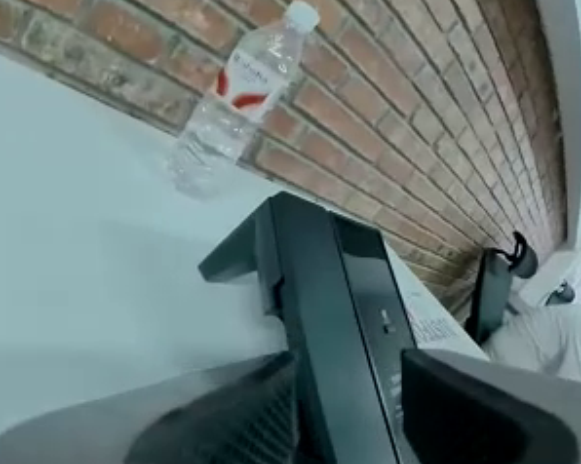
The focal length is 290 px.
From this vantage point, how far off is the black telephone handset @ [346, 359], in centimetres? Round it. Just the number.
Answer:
14
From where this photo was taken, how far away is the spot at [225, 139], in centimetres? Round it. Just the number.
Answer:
29
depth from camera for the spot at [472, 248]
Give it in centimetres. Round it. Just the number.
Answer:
109
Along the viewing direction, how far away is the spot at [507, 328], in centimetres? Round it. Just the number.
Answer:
91
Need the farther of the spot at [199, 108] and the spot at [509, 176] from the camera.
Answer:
spot at [509, 176]
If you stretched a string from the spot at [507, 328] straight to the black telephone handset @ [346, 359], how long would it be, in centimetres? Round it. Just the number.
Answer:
114
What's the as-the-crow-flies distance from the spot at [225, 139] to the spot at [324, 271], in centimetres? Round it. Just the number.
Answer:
19
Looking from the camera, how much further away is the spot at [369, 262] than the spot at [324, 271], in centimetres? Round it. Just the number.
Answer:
4
